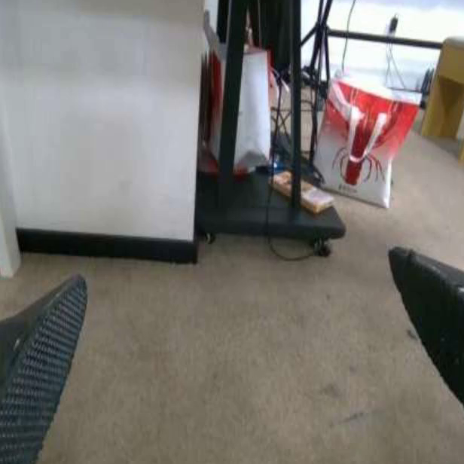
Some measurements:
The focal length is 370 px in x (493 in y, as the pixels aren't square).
From the image, the width of the bag at (367, 123) is estimated at 0.8 ft.
In camera coordinates, the bag at (367, 123) has a depth of 4.0 ft.
